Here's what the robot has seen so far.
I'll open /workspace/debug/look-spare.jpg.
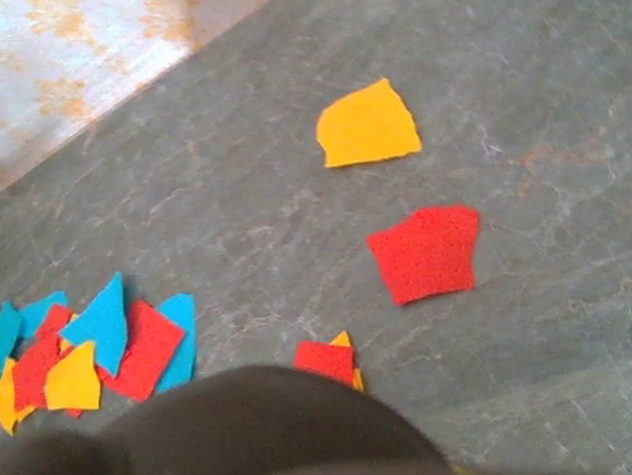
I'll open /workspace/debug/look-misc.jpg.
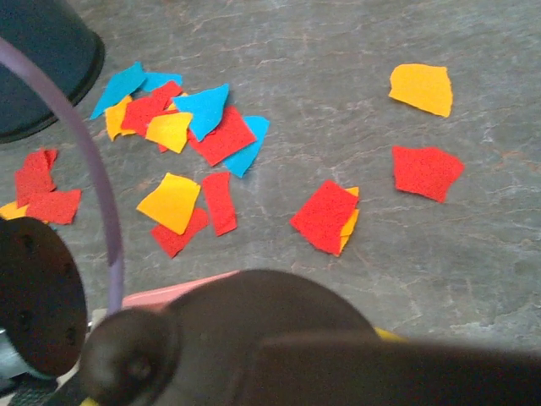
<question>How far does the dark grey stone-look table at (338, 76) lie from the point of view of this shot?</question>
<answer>375 millimeters from the camera.</answer>
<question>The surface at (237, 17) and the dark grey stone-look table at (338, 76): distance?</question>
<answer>Roughly 193 millimeters.</answer>
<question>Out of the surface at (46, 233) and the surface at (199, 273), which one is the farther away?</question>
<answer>The surface at (199, 273) lies farther out.</answer>
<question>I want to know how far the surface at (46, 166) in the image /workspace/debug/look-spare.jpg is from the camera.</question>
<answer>Looks like 563 millimeters.</answer>
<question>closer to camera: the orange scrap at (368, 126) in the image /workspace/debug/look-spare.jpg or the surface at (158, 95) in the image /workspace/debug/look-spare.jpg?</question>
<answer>Pretty sure it's the orange scrap at (368, 126) in the image /workspace/debug/look-spare.jpg.</answer>
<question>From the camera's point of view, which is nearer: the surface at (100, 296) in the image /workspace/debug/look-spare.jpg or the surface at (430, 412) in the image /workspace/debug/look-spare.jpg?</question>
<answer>The nearer one is the surface at (430, 412) in the image /workspace/debug/look-spare.jpg.</answer>
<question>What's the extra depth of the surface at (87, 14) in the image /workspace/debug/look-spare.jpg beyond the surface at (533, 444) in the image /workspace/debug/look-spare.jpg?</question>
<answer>223 millimeters, approximately.</answer>
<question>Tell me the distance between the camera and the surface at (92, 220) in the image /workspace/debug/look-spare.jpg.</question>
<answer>Roughly 480 millimeters from the viewpoint.</answer>
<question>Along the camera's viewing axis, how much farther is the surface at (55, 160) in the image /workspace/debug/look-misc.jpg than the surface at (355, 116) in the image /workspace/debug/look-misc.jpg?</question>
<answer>It's 65 millimeters farther away.</answer>
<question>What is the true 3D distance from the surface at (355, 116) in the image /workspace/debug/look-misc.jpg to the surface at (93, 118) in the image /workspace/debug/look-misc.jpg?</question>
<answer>Roughly 334 millimeters.</answer>
